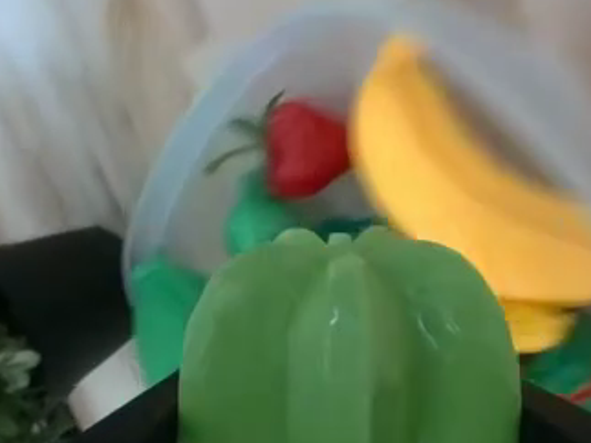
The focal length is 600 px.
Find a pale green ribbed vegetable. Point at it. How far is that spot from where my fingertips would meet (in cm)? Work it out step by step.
Where the fingertips would meet: pixel (331, 394), depth ~ 11.0 cm
Pale green ribbed vegetable: pixel (348, 394), depth ~ 8.2 cm
Ahead = object depth - fingertip depth = 8.2 - 11.0 = -2.8 cm
Right of the fingertips ~ 0.0 cm
Down from the fingertips ~ -0.5 cm
Distance = sqrt(ahead**2 + right**2 + down**2) = sqrt((-2.8)**2 + 0.0**2 + (-0.5)**2) = 2.8 cm
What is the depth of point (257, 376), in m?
0.09
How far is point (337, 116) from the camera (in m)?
0.19
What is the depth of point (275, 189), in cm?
20.2
